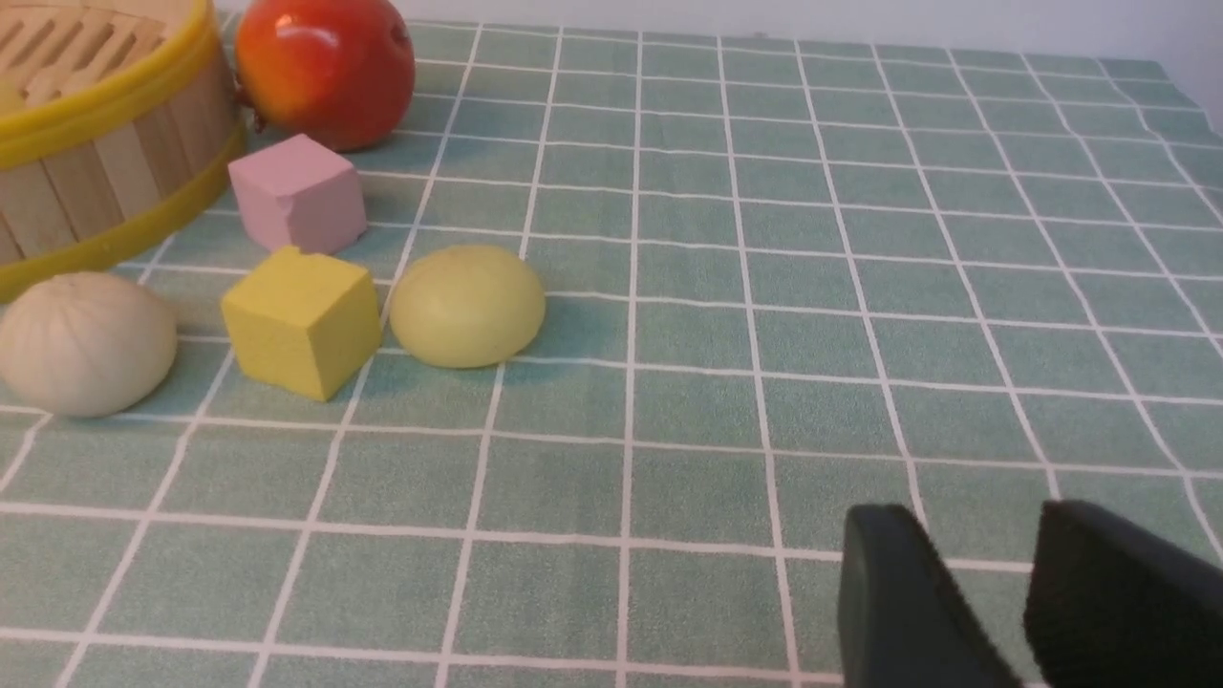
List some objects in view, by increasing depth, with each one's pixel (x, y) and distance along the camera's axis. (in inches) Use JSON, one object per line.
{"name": "beige garlic bulb", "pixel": [87, 344], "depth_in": 10.8}
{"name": "yellow cube", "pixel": [305, 325], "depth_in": 11.1}
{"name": "yellow potato", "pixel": [459, 306], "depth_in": 11.8}
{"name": "wooden basket", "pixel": [126, 124], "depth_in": 13.1}
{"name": "pink cube", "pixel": [297, 191], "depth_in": 13.3}
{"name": "yellow cube", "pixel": [11, 100], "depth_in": 13.8}
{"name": "red apple", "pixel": [340, 75], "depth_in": 15.0}

